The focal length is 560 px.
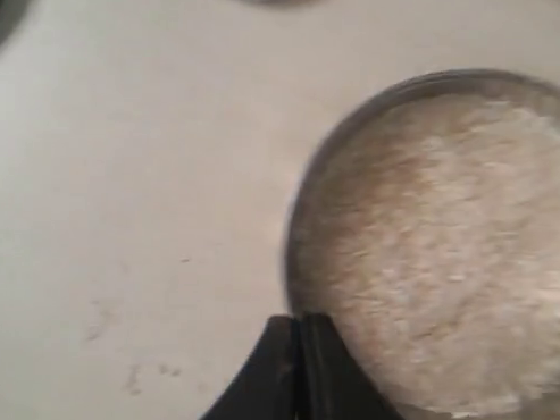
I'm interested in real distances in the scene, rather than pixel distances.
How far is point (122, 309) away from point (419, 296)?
130mm

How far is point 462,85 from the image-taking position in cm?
19.3

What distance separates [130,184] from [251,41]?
0.271ft

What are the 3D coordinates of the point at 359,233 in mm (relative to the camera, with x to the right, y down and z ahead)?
(30, 9, 208)

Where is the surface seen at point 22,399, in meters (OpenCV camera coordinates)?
(-0.114, 0.084, 0.256)

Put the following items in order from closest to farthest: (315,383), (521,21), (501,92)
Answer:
(315,383), (501,92), (521,21)

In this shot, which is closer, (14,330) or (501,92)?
(501,92)

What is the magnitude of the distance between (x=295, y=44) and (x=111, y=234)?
11.7 cm

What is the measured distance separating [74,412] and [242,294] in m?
0.091

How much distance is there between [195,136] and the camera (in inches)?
9.80

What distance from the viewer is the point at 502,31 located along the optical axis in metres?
0.244

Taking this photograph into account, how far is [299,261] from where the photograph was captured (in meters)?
0.197

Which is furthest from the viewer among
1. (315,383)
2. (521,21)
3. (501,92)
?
(521,21)

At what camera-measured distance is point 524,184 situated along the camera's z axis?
0.208 meters

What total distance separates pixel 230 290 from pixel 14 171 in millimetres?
108

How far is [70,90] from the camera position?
25.0 centimetres

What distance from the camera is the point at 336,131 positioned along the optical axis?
19.2 centimetres

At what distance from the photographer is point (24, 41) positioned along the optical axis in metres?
0.250

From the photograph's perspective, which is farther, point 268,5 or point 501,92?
point 268,5

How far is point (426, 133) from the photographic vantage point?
20.6 cm

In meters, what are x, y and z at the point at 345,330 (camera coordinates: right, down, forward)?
(0.024, 0.045, 0.207)

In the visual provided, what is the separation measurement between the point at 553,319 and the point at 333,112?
0.122 meters
